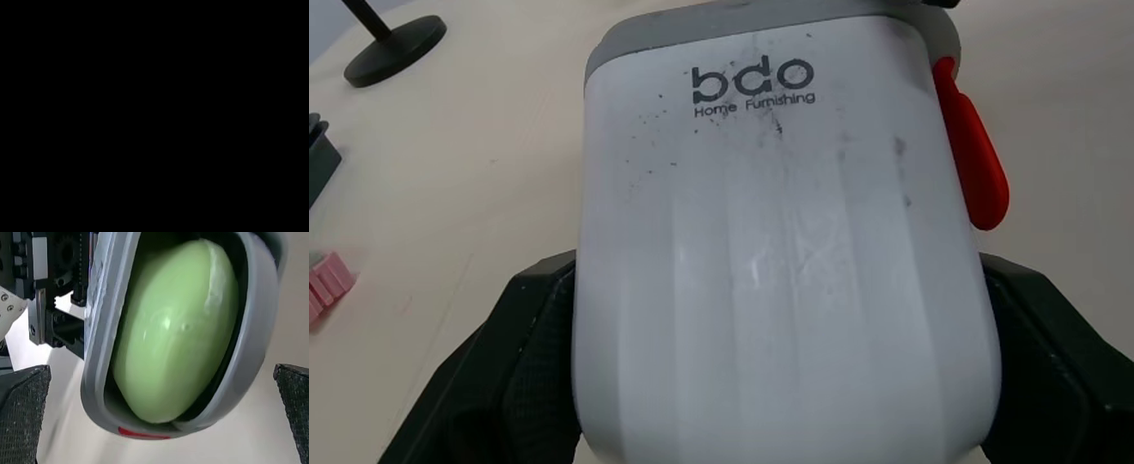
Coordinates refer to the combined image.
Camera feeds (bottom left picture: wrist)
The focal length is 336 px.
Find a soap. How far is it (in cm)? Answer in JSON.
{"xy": [175, 329], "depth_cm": 7.0}
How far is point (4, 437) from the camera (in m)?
0.07
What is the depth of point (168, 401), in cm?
7.8
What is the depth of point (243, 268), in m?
0.07
